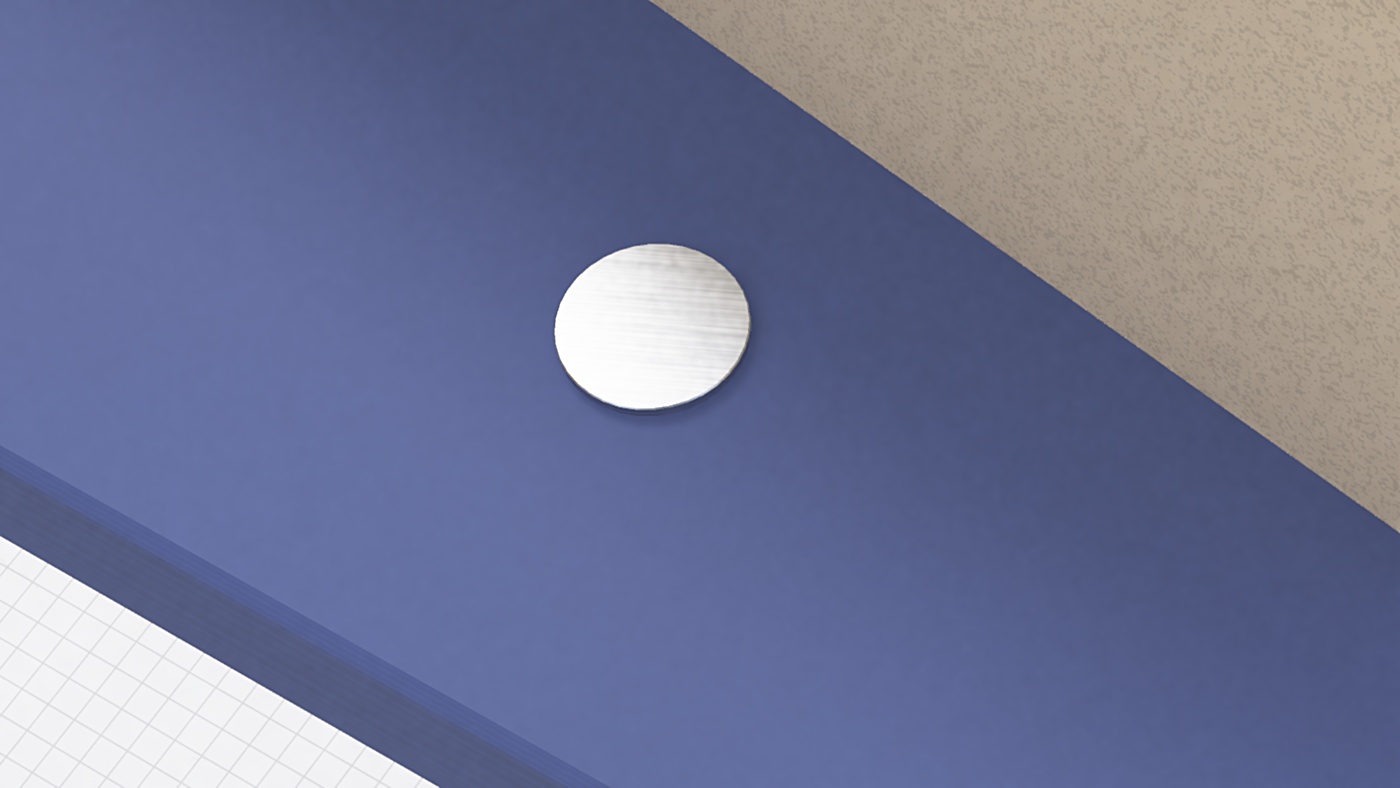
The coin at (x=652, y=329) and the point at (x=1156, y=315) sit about seven centimetres from each other.
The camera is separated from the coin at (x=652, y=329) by forty-nine centimetres.
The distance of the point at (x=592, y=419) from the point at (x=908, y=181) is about five centimetres.
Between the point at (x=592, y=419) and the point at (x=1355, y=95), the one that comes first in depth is the point at (x=1355, y=95).
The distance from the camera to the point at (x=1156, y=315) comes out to forty-seven centimetres.
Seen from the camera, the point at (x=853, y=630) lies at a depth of forty-seven centimetres.
